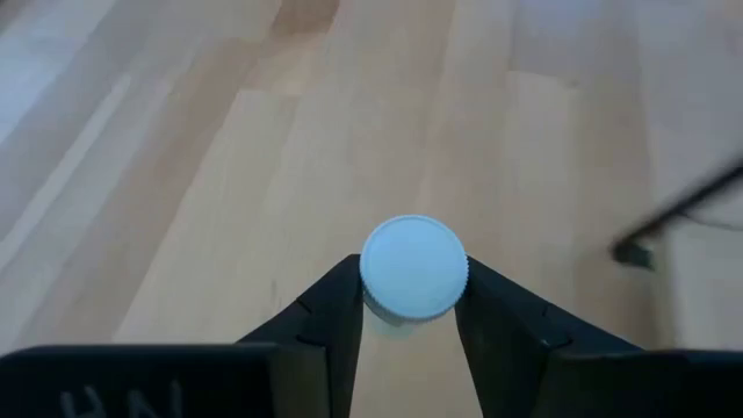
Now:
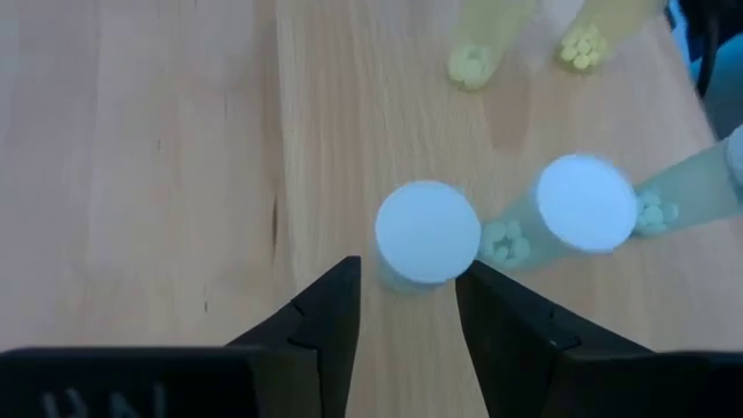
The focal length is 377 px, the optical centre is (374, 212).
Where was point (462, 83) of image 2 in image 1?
out of view
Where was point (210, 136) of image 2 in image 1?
hidden
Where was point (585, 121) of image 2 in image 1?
out of view
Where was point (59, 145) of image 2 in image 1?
hidden
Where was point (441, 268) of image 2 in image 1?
moved
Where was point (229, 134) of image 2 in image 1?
hidden
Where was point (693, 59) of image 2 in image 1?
out of view
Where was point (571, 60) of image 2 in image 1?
out of view
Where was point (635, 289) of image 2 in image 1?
out of view
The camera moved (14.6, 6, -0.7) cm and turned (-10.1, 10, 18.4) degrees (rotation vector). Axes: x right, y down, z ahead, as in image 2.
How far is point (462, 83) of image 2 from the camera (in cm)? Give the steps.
In image 1: out of view, so can't triangulate
Estimated depth ≈ 17.3 cm
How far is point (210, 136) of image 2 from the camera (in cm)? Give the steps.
In image 1: hidden, so can't triangulate
Estimated depth ≈ 21.6 cm
